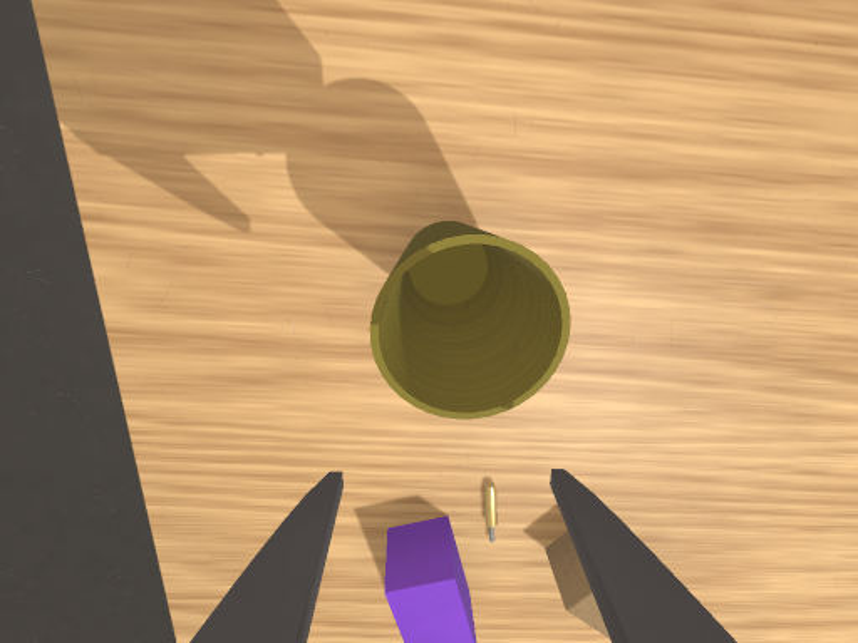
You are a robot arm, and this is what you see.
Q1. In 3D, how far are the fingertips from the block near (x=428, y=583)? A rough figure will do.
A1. ~16 cm.

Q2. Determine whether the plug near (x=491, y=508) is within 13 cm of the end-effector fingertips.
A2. No.

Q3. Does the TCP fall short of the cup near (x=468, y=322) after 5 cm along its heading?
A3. Yes.

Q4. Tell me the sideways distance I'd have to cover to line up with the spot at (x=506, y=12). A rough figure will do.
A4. 3 cm right.

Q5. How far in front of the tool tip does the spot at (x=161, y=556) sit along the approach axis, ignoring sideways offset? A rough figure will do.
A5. ~12 cm.

